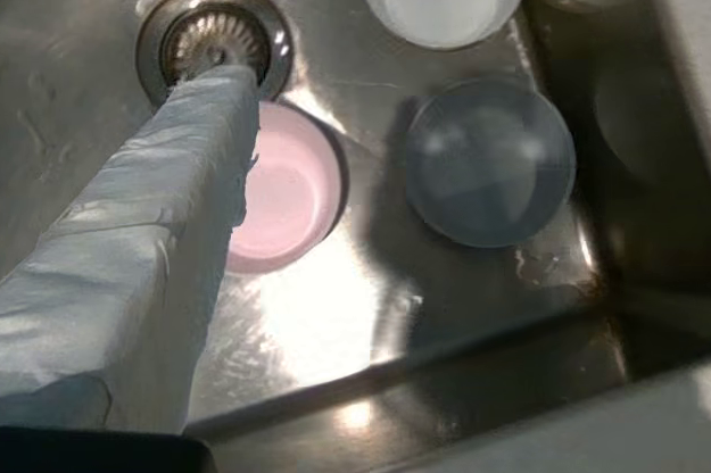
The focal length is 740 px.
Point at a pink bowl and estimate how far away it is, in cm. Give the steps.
Location: (288, 192)
Edges: (277, 268), (310, 118)
Apparent size = sqrt((310 - 277)**2 + (268 - 118)**2) = 154 px
True size ~ 11.9 cm
Depth = focal length * true size / apparent size = 740 * 11.9 / 154 = 57.2 cm
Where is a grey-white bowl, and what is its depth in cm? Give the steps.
Location: (490, 162)
Edges: (404, 162), (576, 162)
Apparent size = 576 - 404 = 172 px
True size ~ 13.5 cm
Depth = focal length * true size / apparent size = 740 * 13.5 / 172 = 58.1 cm
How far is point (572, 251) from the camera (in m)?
0.57
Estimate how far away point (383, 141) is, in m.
0.60
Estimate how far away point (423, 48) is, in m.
0.61
